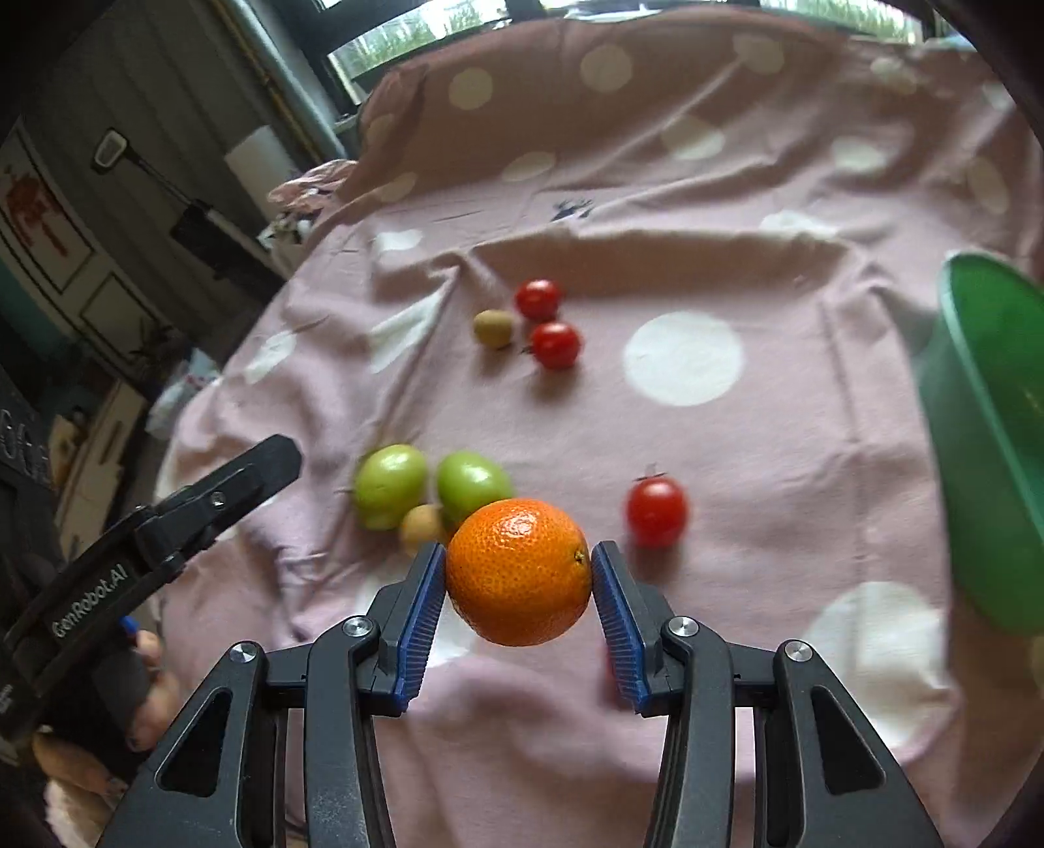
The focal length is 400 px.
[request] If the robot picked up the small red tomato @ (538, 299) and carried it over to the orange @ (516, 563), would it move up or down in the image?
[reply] down
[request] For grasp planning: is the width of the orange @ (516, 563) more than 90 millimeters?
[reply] No
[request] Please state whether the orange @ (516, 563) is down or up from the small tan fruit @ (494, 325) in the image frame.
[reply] down
